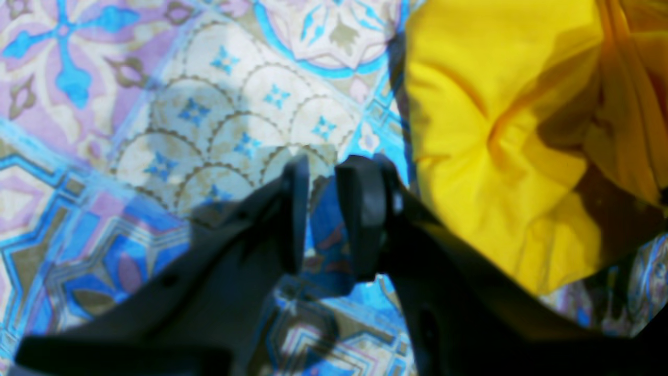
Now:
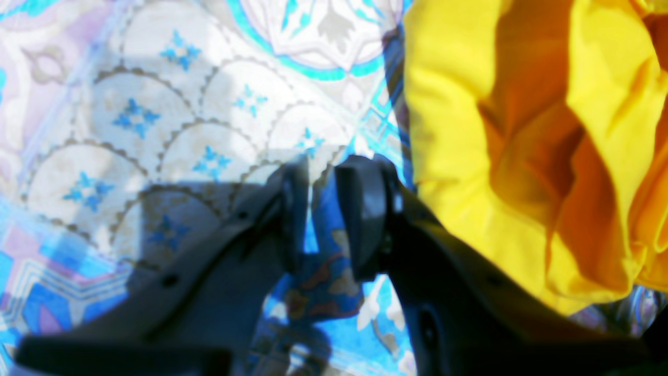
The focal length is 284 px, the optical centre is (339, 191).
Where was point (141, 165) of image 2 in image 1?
[196, 147]
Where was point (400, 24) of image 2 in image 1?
[398, 29]
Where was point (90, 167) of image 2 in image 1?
[162, 149]
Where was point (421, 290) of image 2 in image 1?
on the gripper
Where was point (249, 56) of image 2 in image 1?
[276, 62]
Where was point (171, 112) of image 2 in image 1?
[218, 107]
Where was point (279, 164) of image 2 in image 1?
[300, 146]
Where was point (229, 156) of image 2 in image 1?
[260, 140]
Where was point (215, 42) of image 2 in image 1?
[250, 52]
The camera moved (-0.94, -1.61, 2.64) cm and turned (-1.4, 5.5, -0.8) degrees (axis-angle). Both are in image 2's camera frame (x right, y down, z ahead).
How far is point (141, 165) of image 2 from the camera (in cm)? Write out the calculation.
In image 1: (196, 147)
Lens distortion: small
Without the rotation = (196, 147) rotated by (1.4, -5.5, 0.8) degrees = (160, 135)
Parallax in y = 135 - 165 = -30 px
Pixels from centre = 135 - 191 = -56 px
Depth = (focal length * move down - pixels from centre * move ahead) / parallax = (284 * (-1.61) - (-56) * 2.64) / (-30) = (-457.24 - (-147.84)) / (-30) = -309.4 / (-30) = 10.3 cm
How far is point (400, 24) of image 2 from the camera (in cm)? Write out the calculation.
In image 1: (398, 29)
Lens distortion: small
Without the rotation = (398, 29) rotated by (1.4, -5.5, 0.8) degrees = (373, 23)
Parallax in x = 373 - 400 = -27 px
Pixels from centre = 373 - 339 = 34 px
Depth = (focal length * move right - pixels from centre * move ahead) / parallax = (284 * (-0.94) - 34 * 2.64) / (-27) = (-266.96 - 89.76) / (-27) = -356.72 / (-27) = 13.2 cm
